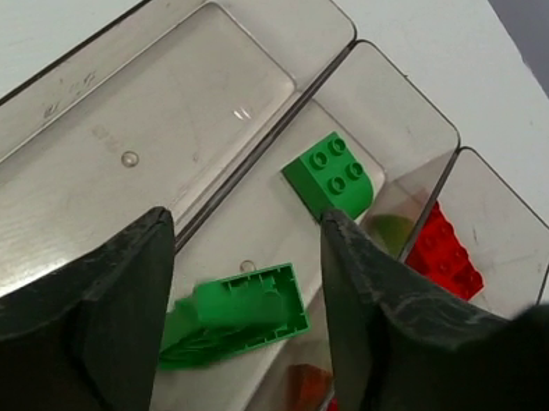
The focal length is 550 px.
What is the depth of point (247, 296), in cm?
23.9
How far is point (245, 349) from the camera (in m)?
0.233
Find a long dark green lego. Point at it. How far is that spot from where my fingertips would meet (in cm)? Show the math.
Where the fingertips would meet: at (245, 220), depth ≈ 14.9 cm
Long dark green lego: at (230, 316), depth ≈ 23.2 cm
Ahead = object depth − fingertip depth = 23.2 − 14.9 = 8.3 cm
Right of the fingertips ≈ -0.9 cm
Down from the fingertips ≈ 5.1 cm
Distance = √(ahead² + right² + down²) = √(8.3² + (-0.9)² + 5.1²) = 9.8 cm
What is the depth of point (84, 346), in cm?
7.9
